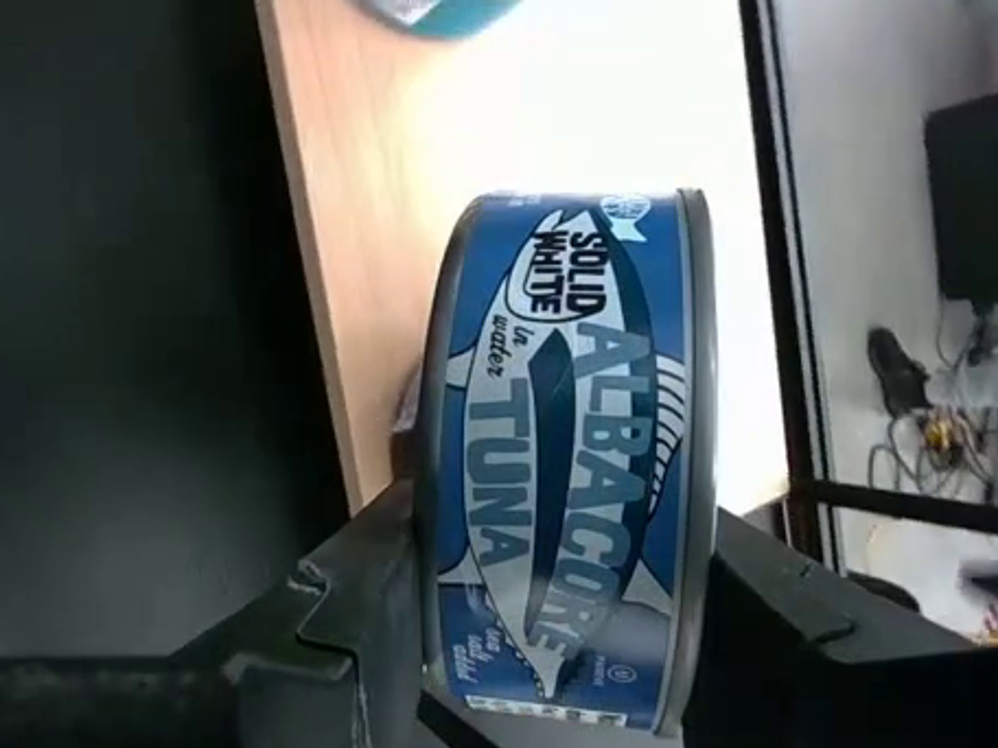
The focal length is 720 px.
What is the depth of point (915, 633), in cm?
6.0
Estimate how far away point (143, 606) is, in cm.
20.7
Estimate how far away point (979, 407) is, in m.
2.436
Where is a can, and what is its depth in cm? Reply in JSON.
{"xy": [565, 407], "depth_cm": 8.0}
